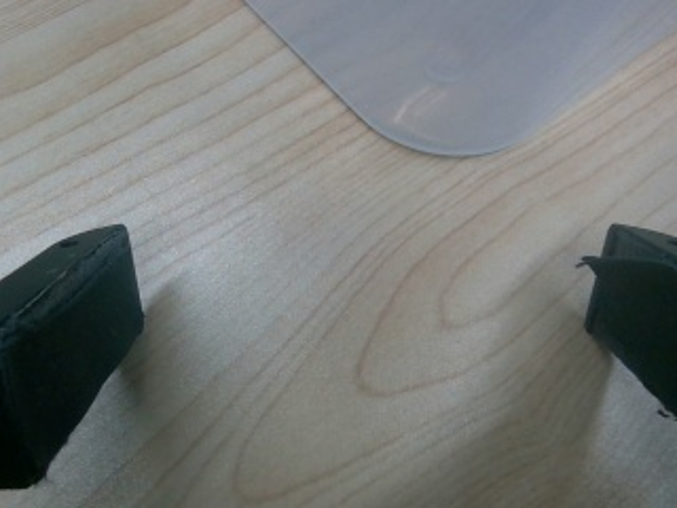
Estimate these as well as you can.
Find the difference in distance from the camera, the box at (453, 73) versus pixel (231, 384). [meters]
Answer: about 0.030 m
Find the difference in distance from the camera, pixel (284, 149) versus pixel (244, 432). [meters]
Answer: about 0.024 m
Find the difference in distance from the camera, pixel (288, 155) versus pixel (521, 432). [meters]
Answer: about 0.022 m
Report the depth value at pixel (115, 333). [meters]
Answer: about 0.077 m
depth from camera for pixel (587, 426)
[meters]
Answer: about 0.090 m
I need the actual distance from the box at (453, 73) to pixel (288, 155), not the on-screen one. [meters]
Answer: about 0.050 m
